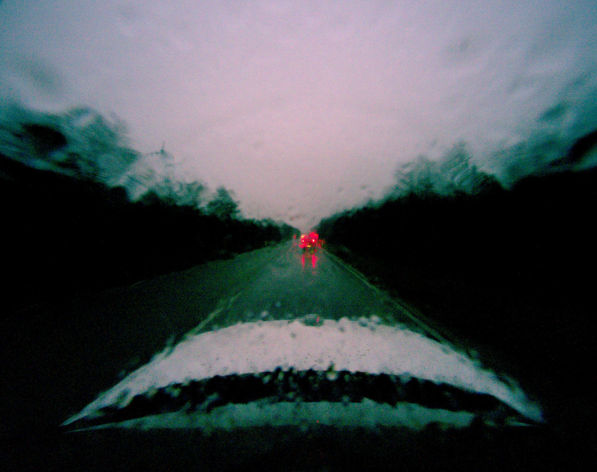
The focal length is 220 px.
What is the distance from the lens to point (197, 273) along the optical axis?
9.36 metres

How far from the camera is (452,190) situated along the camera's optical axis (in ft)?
58.8

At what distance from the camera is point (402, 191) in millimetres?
19258

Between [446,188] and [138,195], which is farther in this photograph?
[446,188]

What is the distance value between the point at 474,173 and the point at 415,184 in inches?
184

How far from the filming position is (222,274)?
30.1 feet

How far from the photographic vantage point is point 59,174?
992cm

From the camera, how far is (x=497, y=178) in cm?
1146

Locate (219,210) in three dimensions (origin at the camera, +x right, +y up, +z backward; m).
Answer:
(-11.41, 3.25, -30.78)

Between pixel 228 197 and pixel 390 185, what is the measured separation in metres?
28.5

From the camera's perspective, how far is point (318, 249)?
2389 cm

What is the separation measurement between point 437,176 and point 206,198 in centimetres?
2401

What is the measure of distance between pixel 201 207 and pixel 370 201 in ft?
67.6

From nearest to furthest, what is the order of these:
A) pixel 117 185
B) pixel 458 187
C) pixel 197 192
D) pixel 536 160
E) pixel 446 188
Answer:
pixel 536 160, pixel 117 185, pixel 446 188, pixel 458 187, pixel 197 192

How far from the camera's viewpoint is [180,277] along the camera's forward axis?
27.6 ft

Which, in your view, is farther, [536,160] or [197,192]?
[197,192]

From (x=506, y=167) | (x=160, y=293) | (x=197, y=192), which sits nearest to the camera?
(x=160, y=293)

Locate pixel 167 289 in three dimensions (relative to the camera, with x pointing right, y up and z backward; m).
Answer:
(-3.93, -1.58, -6.50)

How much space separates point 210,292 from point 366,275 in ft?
18.7

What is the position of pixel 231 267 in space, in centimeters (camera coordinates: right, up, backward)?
(-362, -166, -1133)

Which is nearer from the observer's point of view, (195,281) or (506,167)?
(195,281)

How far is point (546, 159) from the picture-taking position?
8.20m

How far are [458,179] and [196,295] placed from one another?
22.1 meters
